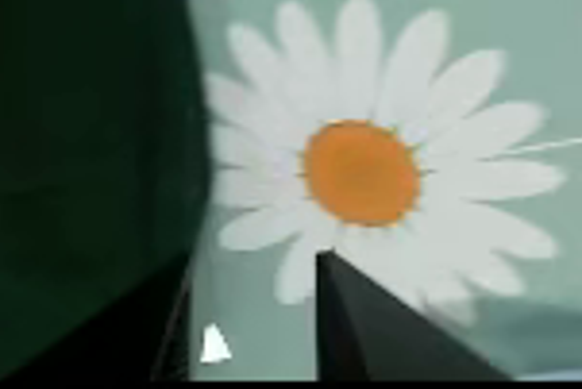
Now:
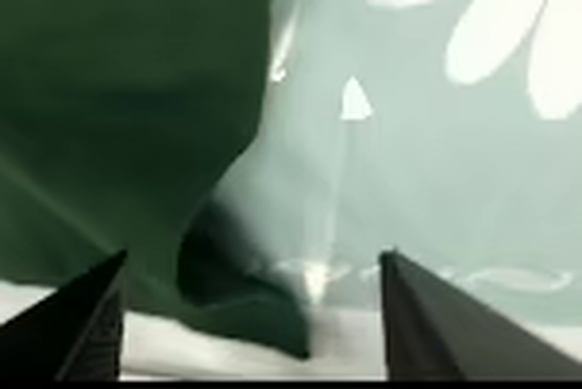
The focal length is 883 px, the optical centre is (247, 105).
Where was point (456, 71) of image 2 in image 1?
[280, 295]
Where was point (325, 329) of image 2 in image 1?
out of view
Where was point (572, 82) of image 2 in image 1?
hidden
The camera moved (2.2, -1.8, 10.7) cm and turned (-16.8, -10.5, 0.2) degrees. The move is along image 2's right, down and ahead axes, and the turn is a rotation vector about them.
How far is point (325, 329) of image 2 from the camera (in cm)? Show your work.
Same point in image 1: out of view, so can't triangulate
Estimated depth: about 34.5 cm
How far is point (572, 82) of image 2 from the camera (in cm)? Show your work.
Same point in image 1: hidden, so can't triangulate
Estimated depth: about 21.5 cm
